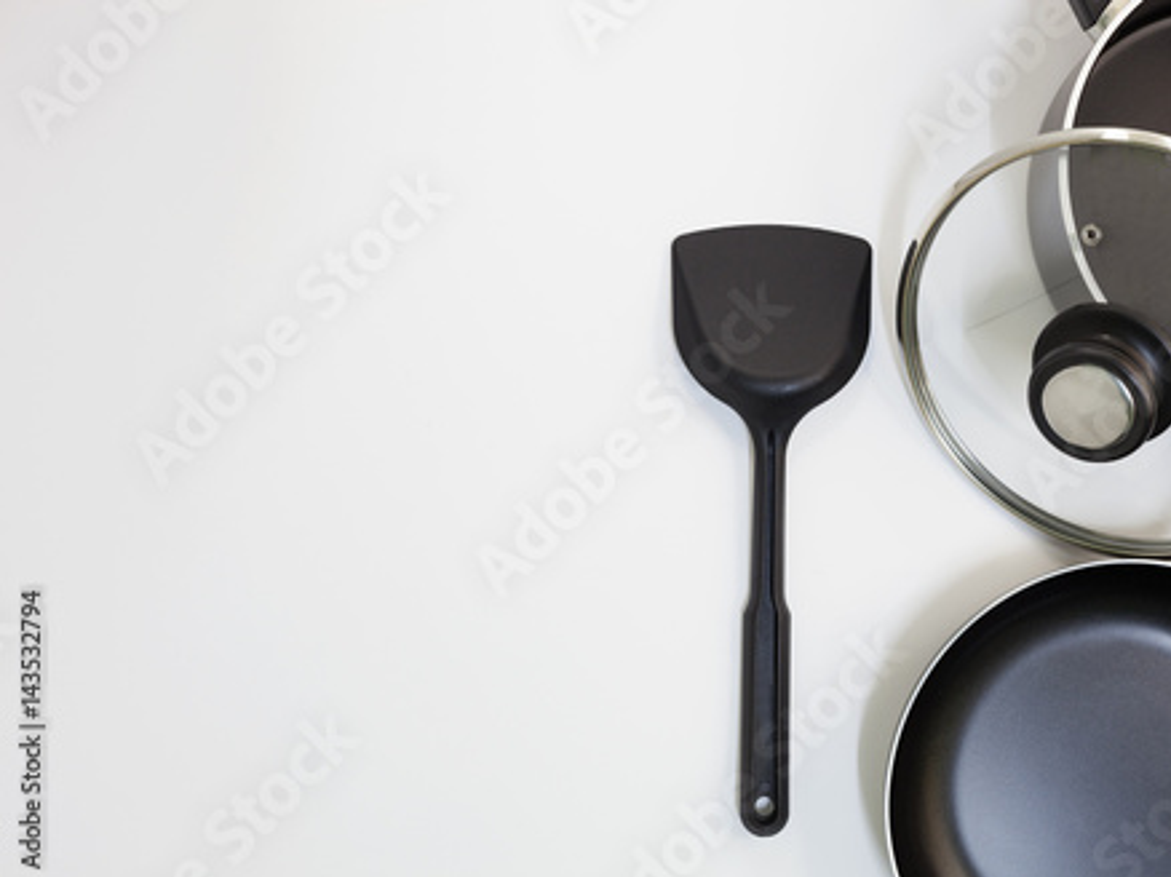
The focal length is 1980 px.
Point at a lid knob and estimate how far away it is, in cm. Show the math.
Pixel: (1102, 383)
Opposite edges: (1041, 332), (1164, 429)
Apparent size = sqrt((1164 - 1041)^2 + (429 - 332)^2) = 157 px
True size ≈ 7.5 cm
Distance = focal length * true size / apparent size = 1980 * 7.5 / 157 = 94.6 cm
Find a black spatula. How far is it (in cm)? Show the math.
Pixel: (771, 381)
Opposite edges: (765, 830), (771, 225)
Apparent size = sqrt((771 - 765)^2 + (830 - 225)^2) = 605 px
True size ≈ 32.8 cm
Distance = focal length * true size / apparent size = 1980 * 32.8 / 605 = 107.3 cm
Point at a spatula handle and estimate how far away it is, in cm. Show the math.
Pixel: (765, 651)
Opposite edges: (765, 832), (771, 431)
Apparent size = sqrt((771 - 765)^2 + (832 - 431)^2) = 401 px
True size ≈ 21.3 cm
Distance = focal length * true size / apparent size = 1980 * 21.3 / 401 = 105.2 cm
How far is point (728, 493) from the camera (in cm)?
108.5
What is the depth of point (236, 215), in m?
1.106
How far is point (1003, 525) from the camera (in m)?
1.080
